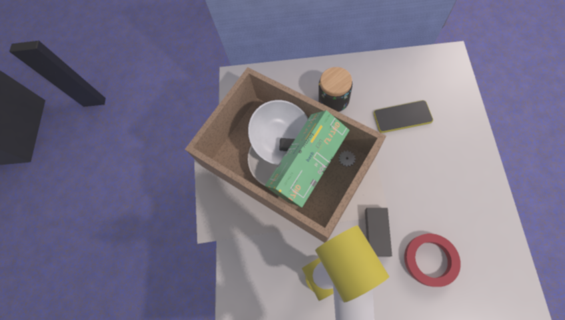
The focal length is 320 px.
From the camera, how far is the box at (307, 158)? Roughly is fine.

68 cm

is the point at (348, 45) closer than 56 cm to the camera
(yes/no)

No

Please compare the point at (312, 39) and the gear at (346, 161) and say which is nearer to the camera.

The gear at (346, 161)

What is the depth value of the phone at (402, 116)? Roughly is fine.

84 cm

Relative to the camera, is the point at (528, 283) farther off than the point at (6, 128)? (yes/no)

No

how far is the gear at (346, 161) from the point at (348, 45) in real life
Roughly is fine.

51 cm

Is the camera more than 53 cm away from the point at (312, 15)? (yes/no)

Yes

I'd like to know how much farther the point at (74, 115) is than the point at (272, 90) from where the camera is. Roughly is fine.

129 cm

